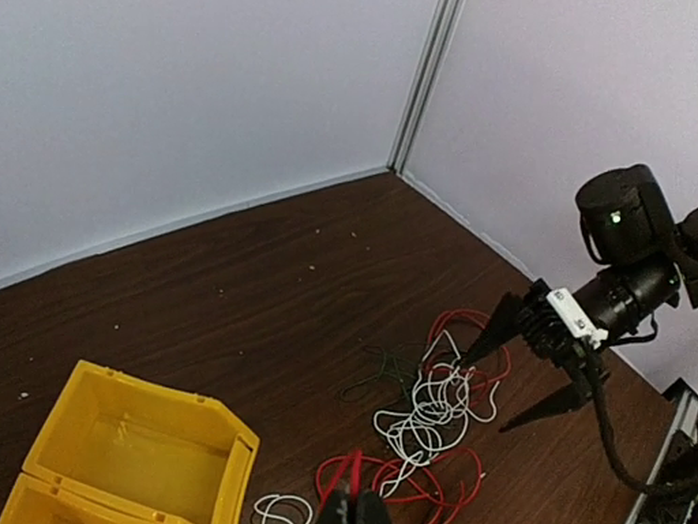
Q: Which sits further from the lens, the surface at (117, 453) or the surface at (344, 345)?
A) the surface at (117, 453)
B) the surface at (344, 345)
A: B
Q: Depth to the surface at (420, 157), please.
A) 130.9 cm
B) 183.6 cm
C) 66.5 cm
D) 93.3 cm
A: D
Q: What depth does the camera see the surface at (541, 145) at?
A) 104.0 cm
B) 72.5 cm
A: B
